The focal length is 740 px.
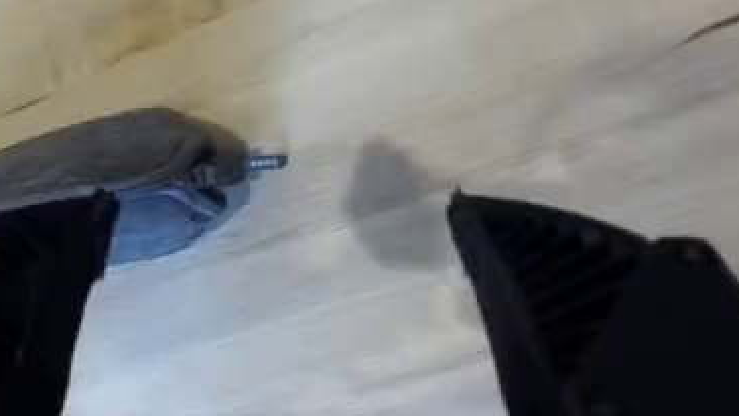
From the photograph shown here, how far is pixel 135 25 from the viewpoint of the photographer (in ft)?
1.454

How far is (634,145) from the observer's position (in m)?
0.385

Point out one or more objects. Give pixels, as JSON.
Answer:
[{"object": "bag", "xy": [63, 185]}]

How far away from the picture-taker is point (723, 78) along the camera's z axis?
0.375 m

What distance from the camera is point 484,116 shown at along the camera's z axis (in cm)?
39.9

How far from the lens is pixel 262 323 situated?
1.411 ft

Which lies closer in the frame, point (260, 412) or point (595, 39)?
point (595, 39)

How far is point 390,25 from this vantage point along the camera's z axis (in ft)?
1.340

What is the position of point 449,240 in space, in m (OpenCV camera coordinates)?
(0.041, 0.017, 0.405)

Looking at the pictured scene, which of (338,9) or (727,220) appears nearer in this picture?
(727,220)

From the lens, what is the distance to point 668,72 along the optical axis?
1.247ft

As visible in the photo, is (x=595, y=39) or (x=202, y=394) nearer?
(x=595, y=39)

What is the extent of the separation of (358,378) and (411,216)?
0.094m

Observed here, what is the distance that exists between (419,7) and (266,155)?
0.390ft

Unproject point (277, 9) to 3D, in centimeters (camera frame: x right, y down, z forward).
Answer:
(-5.4, -11.6, 42.3)

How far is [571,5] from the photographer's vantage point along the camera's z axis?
388 mm

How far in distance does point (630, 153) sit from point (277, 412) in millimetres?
236

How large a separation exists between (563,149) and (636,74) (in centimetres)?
5.0
